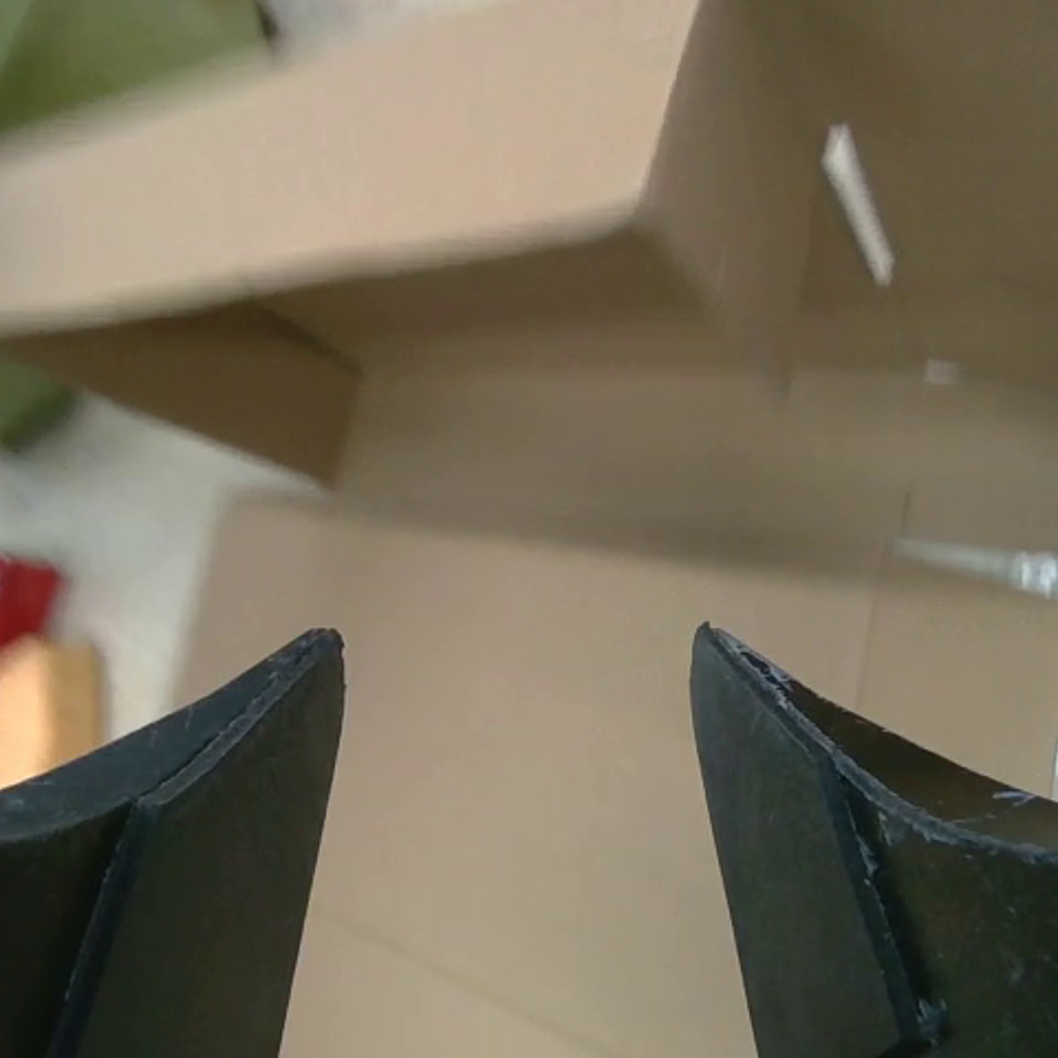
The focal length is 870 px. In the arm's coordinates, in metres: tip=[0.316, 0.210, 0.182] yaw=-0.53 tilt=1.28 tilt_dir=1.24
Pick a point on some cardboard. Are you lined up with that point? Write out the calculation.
Cardboard: at (519, 882)
Where the gripper would land if lowered vertically: (792, 740)
Error right in the image ≈ -0.104 m
Error up in the image ≈ -0.045 m
Image right, in the arm's axes = (cos(yaw), sin(yaw)) = (cos(-0.53), sin(-0.53)) = (0.863, -0.506)
Image up, in the arm's axes = (-sin(yaw), cos(yaw)) = (0.506, 0.863)
Move = error right × image right + error up × image up = -0.104 × (0.863, -0.506) + (-0.045) × (0.506, 0.863) = (-0.113, 0.014) m
Target = tip + move = (0.316, 0.210) + (-0.113, 0.014) = (0.203, 0.224) m
Distance to move = √((-0.113)² + 0.014²) = 0.114 m
Lined up (within 0.02 m)? 0.114 ≥ 0.02, so no
